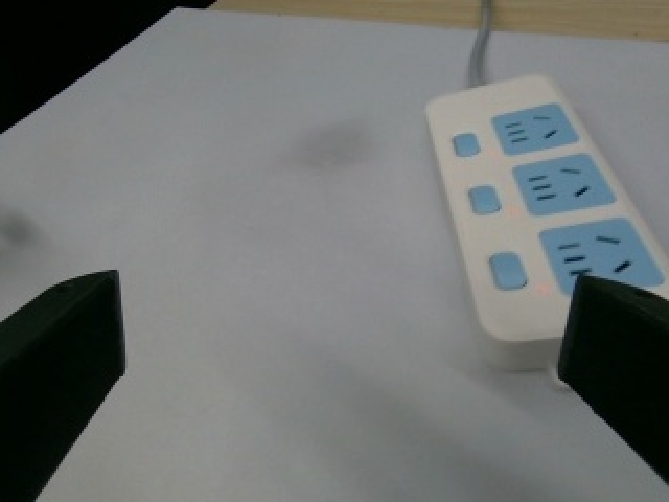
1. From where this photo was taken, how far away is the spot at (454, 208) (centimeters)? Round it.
22cm.
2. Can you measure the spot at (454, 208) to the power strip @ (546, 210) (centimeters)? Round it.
4cm.
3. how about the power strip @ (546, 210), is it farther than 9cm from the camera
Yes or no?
Yes.
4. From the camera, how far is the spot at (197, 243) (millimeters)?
293mm.
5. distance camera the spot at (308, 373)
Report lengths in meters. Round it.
0.22m.
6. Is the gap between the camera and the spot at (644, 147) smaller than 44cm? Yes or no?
Yes.
